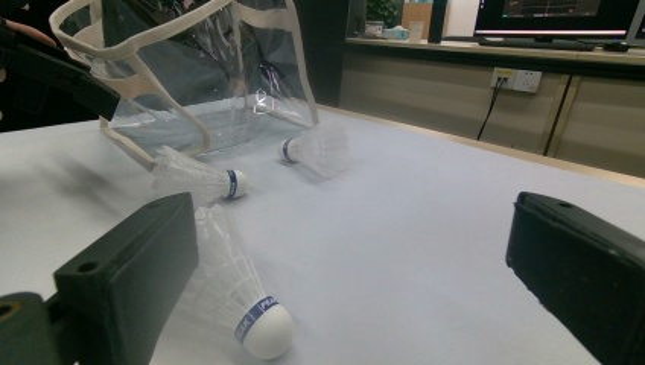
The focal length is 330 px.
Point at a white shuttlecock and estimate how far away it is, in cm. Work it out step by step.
Position in the image: (181, 175)
Endpoints: (154, 168), (237, 196)
Apparent size = sqrt((237 - 154)^2 + (196 - 168)^2) = 88 px
Real size ≈ 7.3 cm
Depth = focal length * real size / apparent size = 330 * 7.3 / 88 = 27.4 cm
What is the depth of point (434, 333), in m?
0.18
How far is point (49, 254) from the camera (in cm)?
23.0
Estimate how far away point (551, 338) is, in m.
0.17
